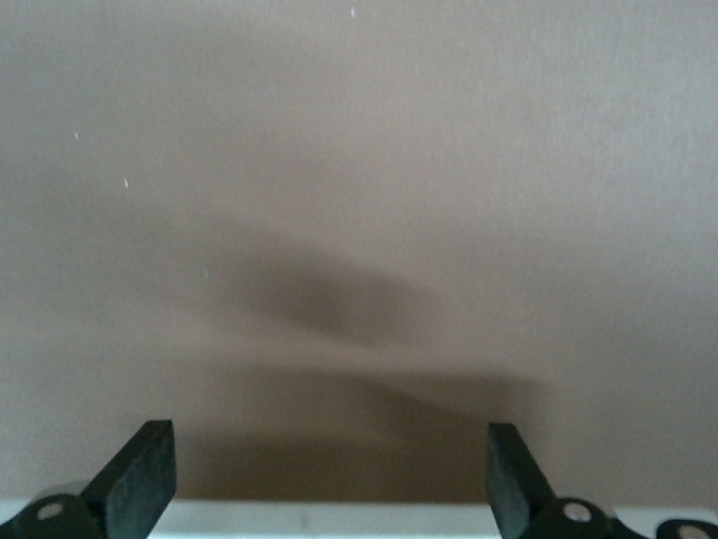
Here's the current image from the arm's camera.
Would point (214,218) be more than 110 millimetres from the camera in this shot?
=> Yep.
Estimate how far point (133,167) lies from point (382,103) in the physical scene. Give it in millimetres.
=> 101 millimetres.
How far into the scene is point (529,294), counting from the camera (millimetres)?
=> 218 millimetres.
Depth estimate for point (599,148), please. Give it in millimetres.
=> 197 millimetres.
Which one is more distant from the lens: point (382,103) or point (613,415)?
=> Point (613,415).
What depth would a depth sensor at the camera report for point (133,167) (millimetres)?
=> 208 millimetres.
